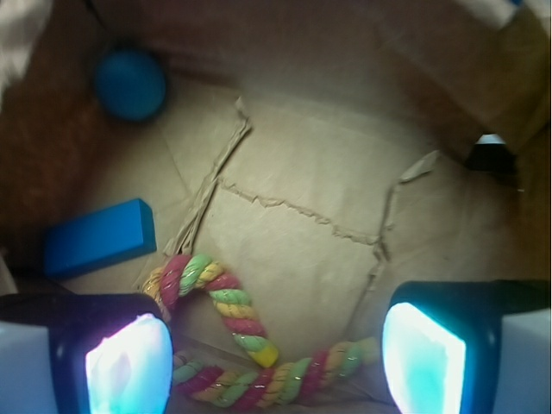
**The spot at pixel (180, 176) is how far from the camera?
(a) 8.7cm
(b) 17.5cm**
b

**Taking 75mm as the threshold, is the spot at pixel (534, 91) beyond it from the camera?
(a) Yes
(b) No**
a

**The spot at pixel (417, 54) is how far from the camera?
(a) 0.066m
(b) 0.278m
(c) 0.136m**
c

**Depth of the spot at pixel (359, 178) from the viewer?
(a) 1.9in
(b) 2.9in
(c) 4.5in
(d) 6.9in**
d

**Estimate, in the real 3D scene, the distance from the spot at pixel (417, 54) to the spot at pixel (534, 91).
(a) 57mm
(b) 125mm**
a

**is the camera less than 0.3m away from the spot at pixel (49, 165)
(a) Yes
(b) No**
a

